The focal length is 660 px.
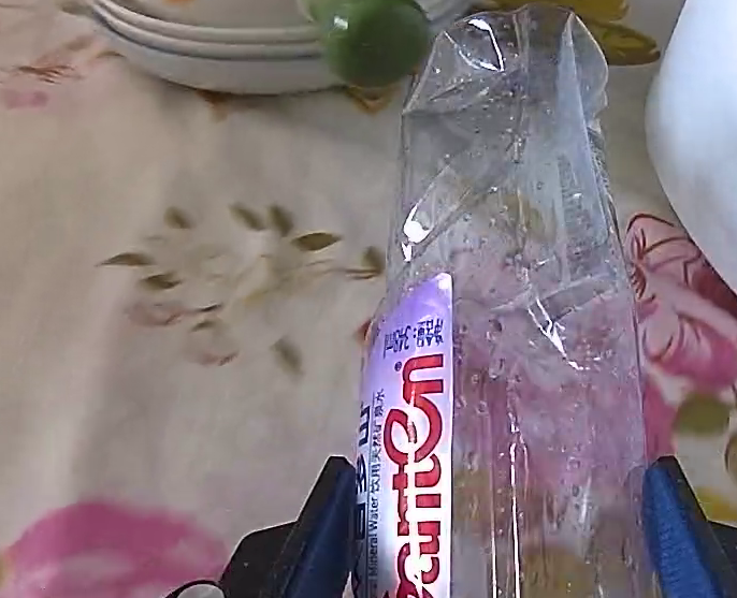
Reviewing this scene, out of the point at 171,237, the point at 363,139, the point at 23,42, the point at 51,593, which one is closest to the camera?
the point at 51,593

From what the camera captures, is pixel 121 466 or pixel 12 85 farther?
pixel 12 85

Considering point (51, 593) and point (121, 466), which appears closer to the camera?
point (51, 593)

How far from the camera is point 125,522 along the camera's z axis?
0.16 m

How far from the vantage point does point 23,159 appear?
0.746 ft

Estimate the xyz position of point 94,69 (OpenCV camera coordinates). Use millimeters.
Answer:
(-123, -97, 258)

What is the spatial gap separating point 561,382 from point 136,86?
21.5 centimetres

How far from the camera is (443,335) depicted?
114 mm

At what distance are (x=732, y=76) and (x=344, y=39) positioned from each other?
115mm

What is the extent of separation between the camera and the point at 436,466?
10.2cm

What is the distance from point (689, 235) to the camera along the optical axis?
0.712ft

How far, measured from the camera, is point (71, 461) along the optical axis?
164mm

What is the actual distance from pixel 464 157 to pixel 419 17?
0.207 ft

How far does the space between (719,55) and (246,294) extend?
0.16 metres

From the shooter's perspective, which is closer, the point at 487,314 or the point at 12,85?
the point at 487,314

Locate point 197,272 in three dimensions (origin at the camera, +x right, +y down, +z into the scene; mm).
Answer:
(-53, -8, 201)

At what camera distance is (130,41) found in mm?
223

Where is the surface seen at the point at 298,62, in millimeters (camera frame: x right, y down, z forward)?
(-26, -80, 217)

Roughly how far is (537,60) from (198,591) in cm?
13.4

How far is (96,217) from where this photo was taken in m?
0.21

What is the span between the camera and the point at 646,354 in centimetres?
18.9

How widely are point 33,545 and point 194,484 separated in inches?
1.94

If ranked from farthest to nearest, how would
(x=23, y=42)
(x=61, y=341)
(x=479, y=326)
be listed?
(x=23, y=42), (x=61, y=341), (x=479, y=326)
